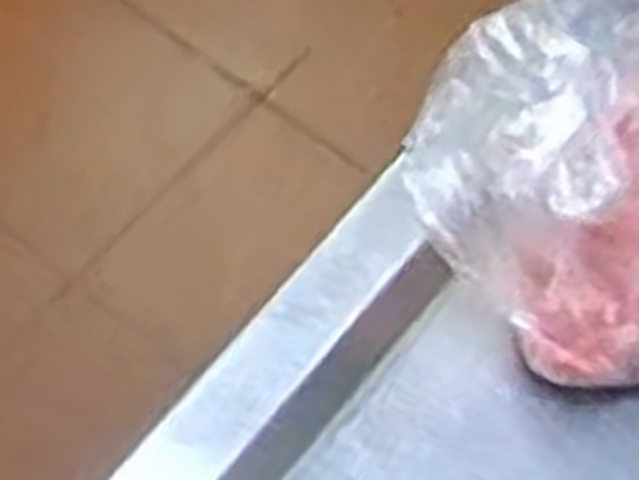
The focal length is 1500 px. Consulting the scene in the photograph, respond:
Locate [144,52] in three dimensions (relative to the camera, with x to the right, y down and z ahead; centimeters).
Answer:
(-18.2, -19.5, 154.8)

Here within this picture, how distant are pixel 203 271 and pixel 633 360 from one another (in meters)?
0.946

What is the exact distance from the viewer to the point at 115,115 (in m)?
1.529

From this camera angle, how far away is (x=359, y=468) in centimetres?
54.4

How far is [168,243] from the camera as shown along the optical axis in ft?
4.823

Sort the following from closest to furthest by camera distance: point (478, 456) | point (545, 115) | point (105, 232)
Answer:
point (545, 115), point (478, 456), point (105, 232)

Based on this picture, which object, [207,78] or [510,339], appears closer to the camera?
[510,339]

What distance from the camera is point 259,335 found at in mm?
550

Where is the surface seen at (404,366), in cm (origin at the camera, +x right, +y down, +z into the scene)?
(3.2, 4.7, 56.3)

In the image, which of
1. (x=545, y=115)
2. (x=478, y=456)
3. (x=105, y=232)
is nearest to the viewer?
(x=545, y=115)

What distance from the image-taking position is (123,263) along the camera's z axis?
4.809 feet

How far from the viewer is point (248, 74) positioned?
60.85 inches

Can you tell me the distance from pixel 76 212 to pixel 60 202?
1.9 cm

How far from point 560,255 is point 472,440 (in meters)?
0.075

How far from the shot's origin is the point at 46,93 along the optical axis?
1524mm

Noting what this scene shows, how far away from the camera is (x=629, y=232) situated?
54.0 cm

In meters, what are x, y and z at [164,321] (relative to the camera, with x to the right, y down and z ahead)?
(-0.149, 0.078, 1.438)

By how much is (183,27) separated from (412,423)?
106.4cm

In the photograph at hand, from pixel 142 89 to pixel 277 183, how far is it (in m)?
0.178

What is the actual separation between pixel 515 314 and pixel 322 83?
40.05 inches

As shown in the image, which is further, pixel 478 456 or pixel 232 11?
pixel 232 11

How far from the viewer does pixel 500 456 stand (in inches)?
21.81

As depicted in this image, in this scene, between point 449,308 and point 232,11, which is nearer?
point 449,308
